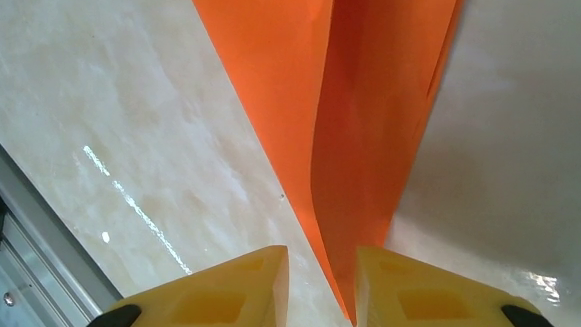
Query: To get the tool pointing straight at the orange paper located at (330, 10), which way do I go and by how much, in inches?
Result: 0.1 inches to the right, 2.1 inches up.
Query: Estimate the camera's range to the orange paper. Give it in inches.
Result: 3.8 inches.
